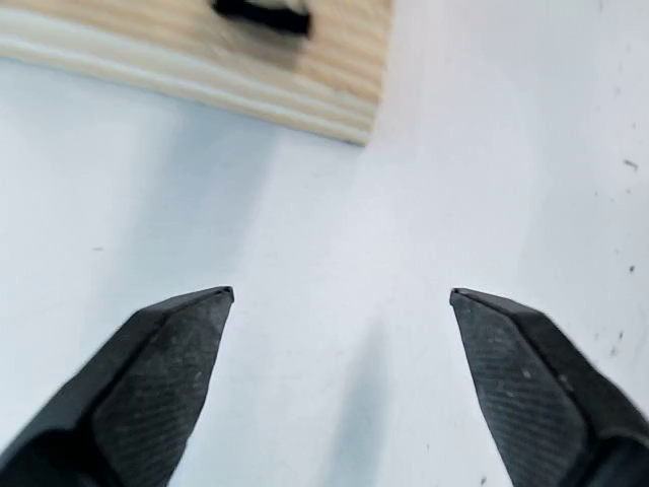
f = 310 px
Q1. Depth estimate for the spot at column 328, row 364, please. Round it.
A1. 5in.

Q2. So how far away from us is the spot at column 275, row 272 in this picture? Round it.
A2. 5in.

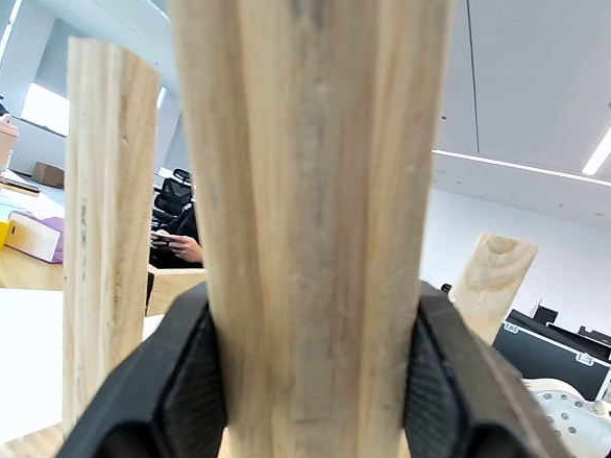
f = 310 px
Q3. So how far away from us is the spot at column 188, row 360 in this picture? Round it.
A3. 2in.

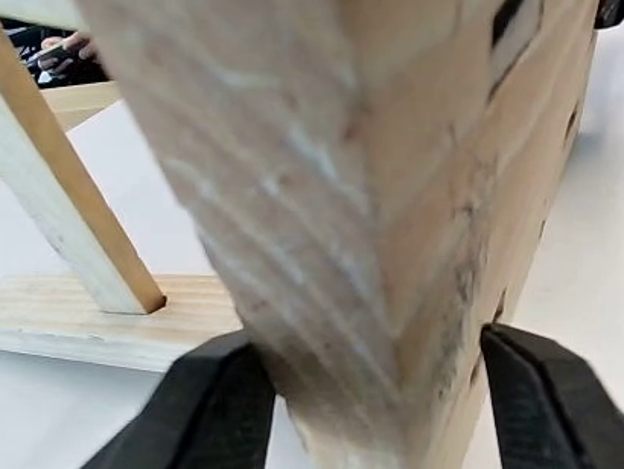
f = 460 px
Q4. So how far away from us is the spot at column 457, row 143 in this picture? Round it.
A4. 3in.

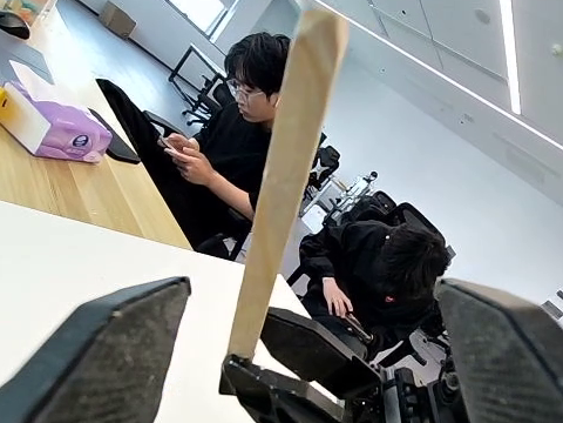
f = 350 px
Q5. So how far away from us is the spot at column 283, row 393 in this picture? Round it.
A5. 6in.

